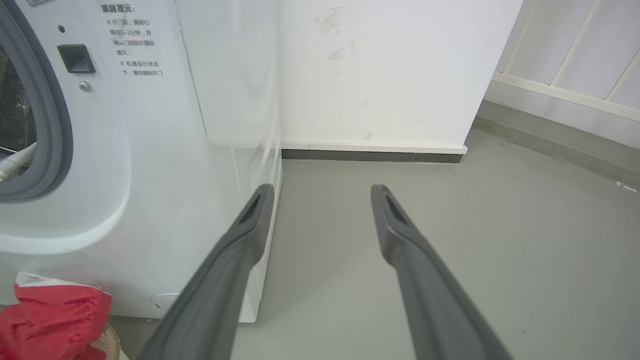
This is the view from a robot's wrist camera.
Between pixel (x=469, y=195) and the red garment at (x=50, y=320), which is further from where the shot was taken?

pixel (x=469, y=195)

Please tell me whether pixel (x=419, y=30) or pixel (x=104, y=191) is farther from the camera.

pixel (x=419, y=30)

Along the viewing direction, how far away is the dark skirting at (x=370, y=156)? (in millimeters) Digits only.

931

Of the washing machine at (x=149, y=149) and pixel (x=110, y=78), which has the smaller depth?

pixel (x=110, y=78)

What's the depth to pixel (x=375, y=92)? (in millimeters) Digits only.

797

